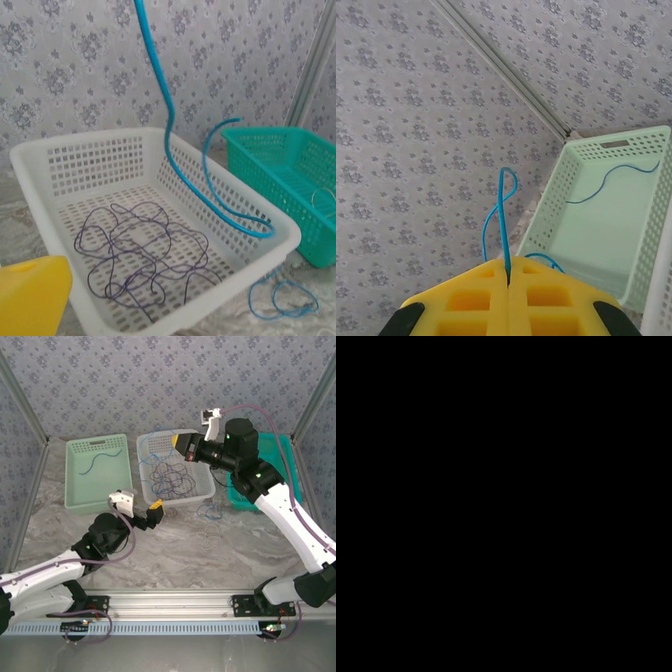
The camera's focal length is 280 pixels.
Estimate the gripper-frame move that brings the fingertips to the blue curl near <282, 297>. Answer in a sentence. Answer: That's 108 mm to the right, 251 mm down and 196 mm forward.
How far does the hand need to go straight ahead to be even with the white basket near <37, 150>? Tell me briefly. Answer: 304 mm more.
does the tool need to go right to center on the white basket near <37, 150>
True or false? Answer: False.
